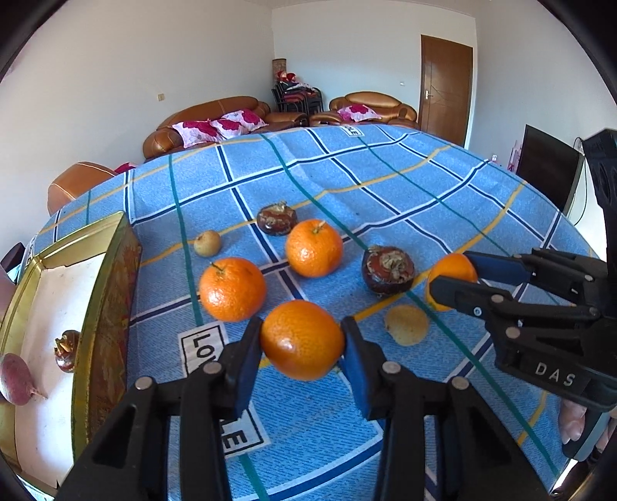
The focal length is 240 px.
<question>depth from camera for the point at (130, 136)
[a] 1.71 meters
[b] 0.99 meters</question>
<answer>a</answer>
<question>Which object lies further away from the lens, the point at (389, 77) or the point at (217, 177)?
[a] the point at (389, 77)
[b] the point at (217, 177)</question>
<answer>a</answer>
<question>Where along the depth axis is the point at (143, 275), counting from the camera?
[a] 0.32 meters
[b] 0.20 meters</question>
<answer>b</answer>
<question>Is the point at (123, 124) in excess of 3 meters from the lens?
[a] No
[b] Yes</question>
<answer>a</answer>
<question>Using depth, how far is the point at (143, 275) from the point at (451, 108)?
[a] 7.97 meters
[b] 4.48 meters</question>
<answer>b</answer>
<question>Determine the distance from the point at (217, 177) to the point at (123, 124).
[a] 1.25 meters
[b] 2.50 meters</question>
<answer>b</answer>
<question>Estimate the distance between the camera and the point at (252, 66).
[a] 0.34 meters
[b] 2.74 meters
[c] 1.36 meters
[d] 0.68 meters</question>
<answer>b</answer>
